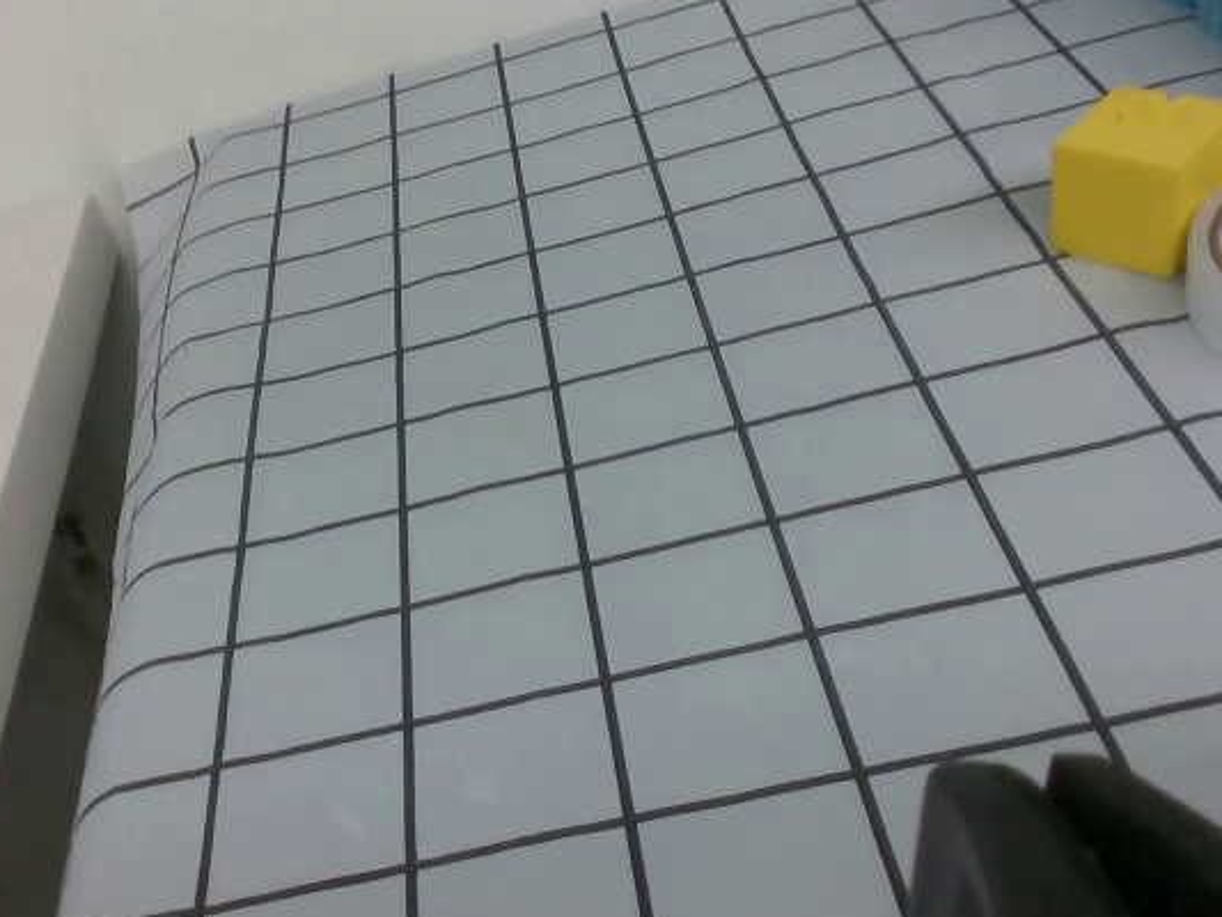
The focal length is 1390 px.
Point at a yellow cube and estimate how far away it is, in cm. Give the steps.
Pixel: (1136, 173)
Edges: (1137, 88), (1137, 271)
Apparent span = 271 - 88 = 183 px
Real span ~ 4.9 cm
Distance from the camera = focal length * real span / apparent span = 1390 * 4.9 / 183 = 37.2 cm
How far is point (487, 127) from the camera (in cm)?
54.9
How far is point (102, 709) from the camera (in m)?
0.358
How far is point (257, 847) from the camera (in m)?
0.308
